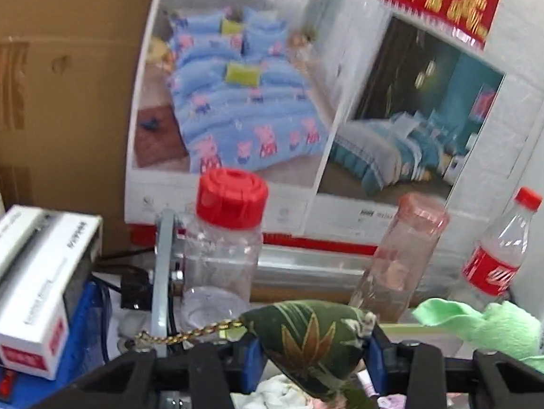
Measured across, the red lid at [232, 198] comes to five centimetres.
In this image, the depth of the red lid at [232, 198] is roughly twenty-four centimetres.
